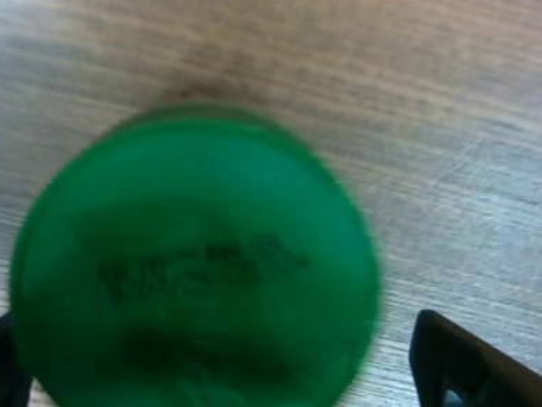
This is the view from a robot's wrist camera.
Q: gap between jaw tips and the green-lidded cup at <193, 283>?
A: Something like 2.6 cm.
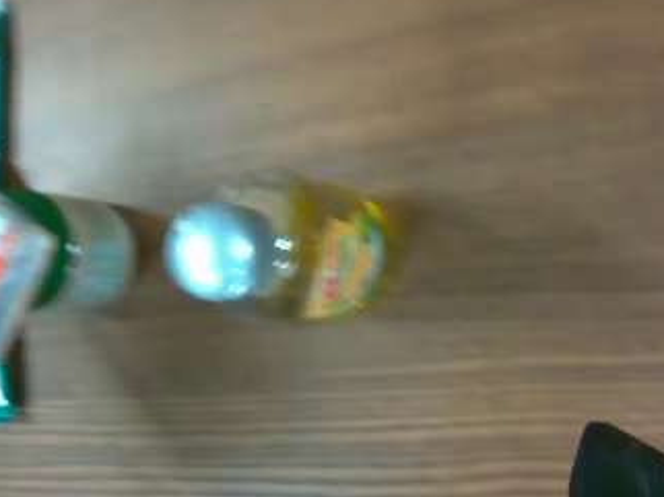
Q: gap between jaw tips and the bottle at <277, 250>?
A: Something like 12.5 cm.
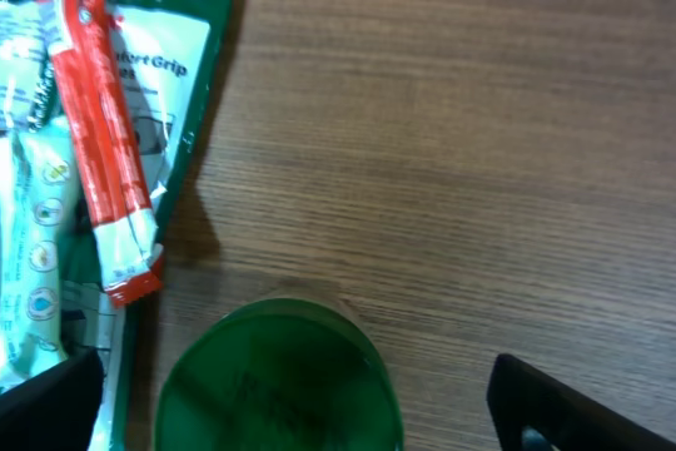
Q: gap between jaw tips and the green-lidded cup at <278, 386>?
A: Something like 1.1 cm.
